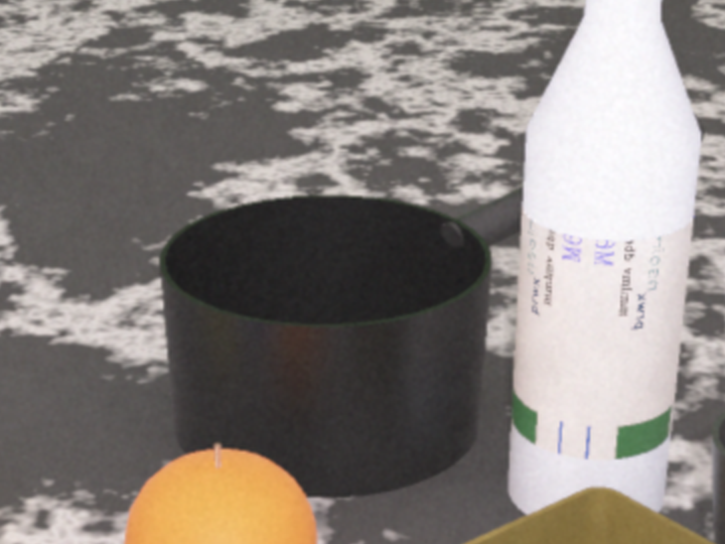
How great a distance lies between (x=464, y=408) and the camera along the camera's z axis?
0.83 meters

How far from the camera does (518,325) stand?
30.27 inches

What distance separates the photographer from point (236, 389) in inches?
31.06

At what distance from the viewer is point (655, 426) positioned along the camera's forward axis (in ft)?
2.50

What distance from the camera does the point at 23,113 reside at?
4.412 feet

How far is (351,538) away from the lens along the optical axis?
77.0cm

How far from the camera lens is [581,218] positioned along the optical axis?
0.71 meters

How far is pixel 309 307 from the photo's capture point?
93.8 cm

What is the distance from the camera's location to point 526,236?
0.74 m
